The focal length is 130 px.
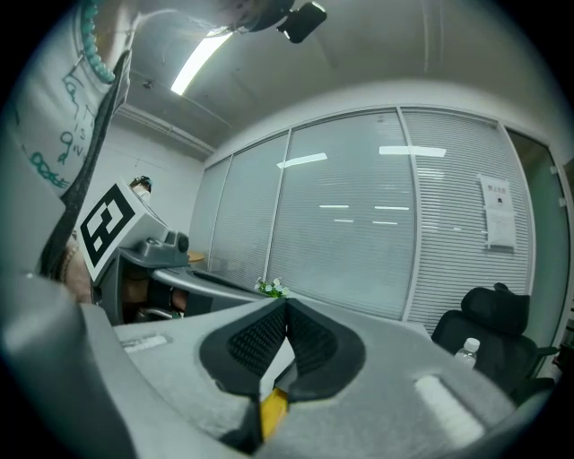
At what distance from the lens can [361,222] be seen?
86.1 centimetres

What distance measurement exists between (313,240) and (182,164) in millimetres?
2929

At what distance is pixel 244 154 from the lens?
1.77m

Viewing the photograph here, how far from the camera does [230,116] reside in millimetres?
2112

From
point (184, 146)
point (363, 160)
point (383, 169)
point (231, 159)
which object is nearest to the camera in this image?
point (383, 169)

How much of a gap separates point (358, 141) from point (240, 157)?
1.59 meters

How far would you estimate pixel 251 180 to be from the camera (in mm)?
1550

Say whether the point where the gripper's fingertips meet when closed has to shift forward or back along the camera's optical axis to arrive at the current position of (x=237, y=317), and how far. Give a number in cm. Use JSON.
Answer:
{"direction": "back", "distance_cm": 3.8}

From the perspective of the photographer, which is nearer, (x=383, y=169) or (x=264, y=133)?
(x=383, y=169)

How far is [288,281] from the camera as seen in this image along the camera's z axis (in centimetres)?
109.5

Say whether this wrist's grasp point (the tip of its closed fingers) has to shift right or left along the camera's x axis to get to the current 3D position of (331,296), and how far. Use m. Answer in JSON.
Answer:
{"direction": "right", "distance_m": 0.310}

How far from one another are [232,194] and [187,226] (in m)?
1.47

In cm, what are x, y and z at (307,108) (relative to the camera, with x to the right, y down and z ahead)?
(21.8, -146.8, 128.6)

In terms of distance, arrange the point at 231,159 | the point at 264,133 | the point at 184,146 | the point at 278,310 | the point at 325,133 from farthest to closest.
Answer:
the point at 184,146
the point at 231,159
the point at 264,133
the point at 325,133
the point at 278,310

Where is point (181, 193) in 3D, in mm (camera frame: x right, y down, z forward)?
(-2104, -733, 2200)

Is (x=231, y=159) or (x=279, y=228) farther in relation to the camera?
(x=231, y=159)

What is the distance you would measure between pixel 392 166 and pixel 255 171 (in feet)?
4.63

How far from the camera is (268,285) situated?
2.177ft

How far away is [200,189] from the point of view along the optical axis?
2.40 meters

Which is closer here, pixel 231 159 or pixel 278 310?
pixel 278 310

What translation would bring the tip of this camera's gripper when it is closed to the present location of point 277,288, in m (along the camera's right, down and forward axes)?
(-0.048, 0.226, 0.516)

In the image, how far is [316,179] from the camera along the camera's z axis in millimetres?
1099

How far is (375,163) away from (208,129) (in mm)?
3284

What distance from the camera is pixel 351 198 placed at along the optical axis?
3.030 ft

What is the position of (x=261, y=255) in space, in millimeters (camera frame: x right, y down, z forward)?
(-264, 245, 1272)

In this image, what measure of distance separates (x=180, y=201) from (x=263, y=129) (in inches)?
79.67

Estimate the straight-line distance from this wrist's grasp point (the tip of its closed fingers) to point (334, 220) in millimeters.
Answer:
939
